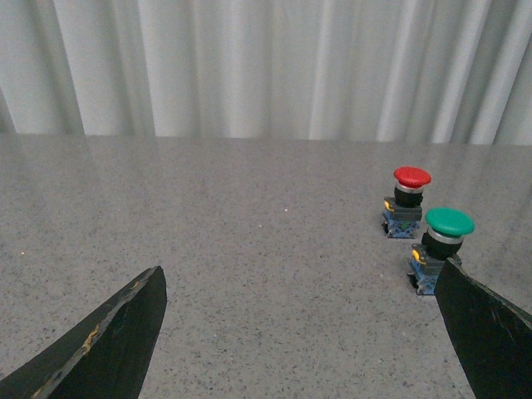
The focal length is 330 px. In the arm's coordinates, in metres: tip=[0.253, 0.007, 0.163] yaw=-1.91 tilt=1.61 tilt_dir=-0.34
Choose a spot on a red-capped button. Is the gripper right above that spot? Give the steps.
Red-capped button: pixel (409, 200)
Going straight down, the gripper lands: below the image
Error right in the image ≈ 0.149 m
Error up in the image ≈ 0.238 m
Image right, in the arm's axes = (cos(yaw), sin(yaw)) = (cos(-1.91), sin(-1.91)) = (-0.333, -0.943)
Image up, in the arm's axes = (-sin(yaw), cos(yaw)) = (0.943, -0.333)
Move = error right · image right + error up · image up = 0.149 · (-0.333, -0.943) + 0.238 · (0.943, -0.333) = (0.175, -0.220) m
Goal = tip + move = (0.253, 0.007) + (0.175, -0.220) = (0.428, -0.213) m
Distance to move = √(0.175² + (-0.220)²) = 0.281 m
Lined up (within 0.02 m)? 0.281 ≥ 0.02, so no
